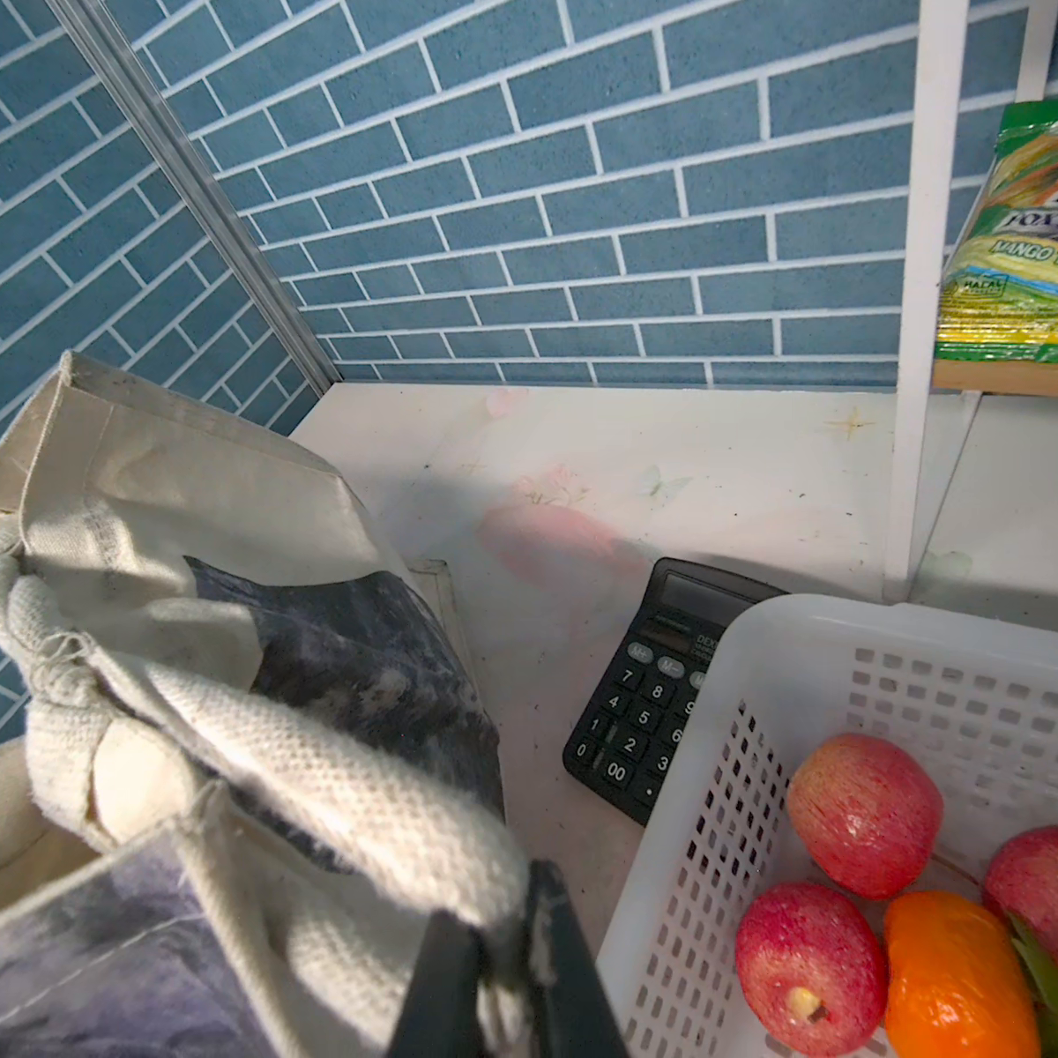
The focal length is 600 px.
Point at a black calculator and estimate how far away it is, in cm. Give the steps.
Position in the image: (628, 733)
Edges: (593, 789), (724, 571)
Size in pixels = √((724 - 593)² + (789 - 571)²) = 254 px
Real size ≈ 14.8 cm
Distance = focal length × real size / size in pixels = 600 × 14.8 / 254 = 35.0 cm
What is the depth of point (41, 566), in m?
0.215
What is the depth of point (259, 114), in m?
0.604
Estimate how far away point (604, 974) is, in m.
0.214
